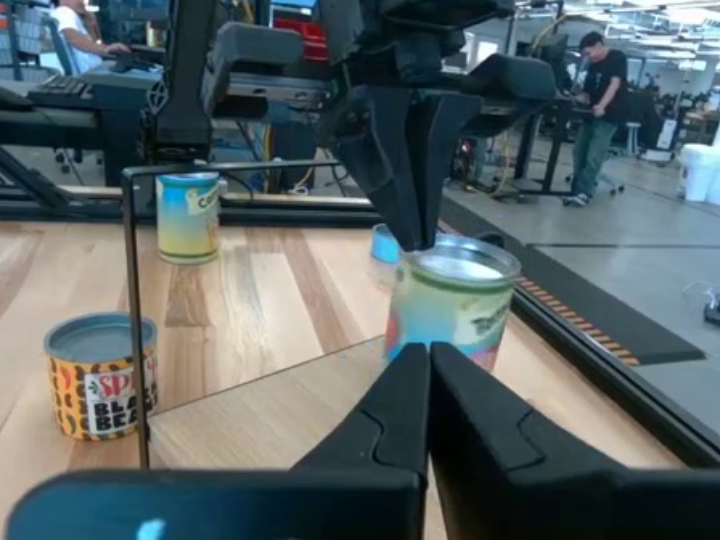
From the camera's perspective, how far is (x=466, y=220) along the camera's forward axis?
12.981 ft

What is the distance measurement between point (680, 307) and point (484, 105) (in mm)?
3270

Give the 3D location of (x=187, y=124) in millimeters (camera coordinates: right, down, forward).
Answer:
(-209, -176, 639)

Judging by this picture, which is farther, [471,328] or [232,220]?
[232,220]

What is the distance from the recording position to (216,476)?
1.37 inches

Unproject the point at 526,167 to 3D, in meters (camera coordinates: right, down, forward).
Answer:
(1.625, -0.994, 5.042)

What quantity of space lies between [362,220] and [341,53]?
1.785 feet

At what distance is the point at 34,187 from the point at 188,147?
0.666 ft

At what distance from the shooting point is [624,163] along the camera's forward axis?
543.6 cm

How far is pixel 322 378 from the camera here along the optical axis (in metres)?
0.324

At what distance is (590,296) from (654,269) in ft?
2.984

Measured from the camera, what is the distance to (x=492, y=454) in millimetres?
61

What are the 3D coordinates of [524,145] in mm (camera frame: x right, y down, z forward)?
(1595, -1202, 5000)

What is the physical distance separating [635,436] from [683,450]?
1.27 inches

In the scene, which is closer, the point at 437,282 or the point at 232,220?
the point at 437,282

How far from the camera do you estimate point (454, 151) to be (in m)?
0.277

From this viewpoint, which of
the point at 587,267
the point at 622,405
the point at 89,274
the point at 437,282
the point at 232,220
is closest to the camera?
the point at 437,282

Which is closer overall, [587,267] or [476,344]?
[476,344]

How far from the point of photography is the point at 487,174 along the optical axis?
5126 millimetres

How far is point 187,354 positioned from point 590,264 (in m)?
3.563

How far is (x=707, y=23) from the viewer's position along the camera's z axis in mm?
4656

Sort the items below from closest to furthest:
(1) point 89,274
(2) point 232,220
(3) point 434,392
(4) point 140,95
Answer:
(3) point 434,392
(1) point 89,274
(2) point 232,220
(4) point 140,95

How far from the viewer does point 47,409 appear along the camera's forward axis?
13.47 inches
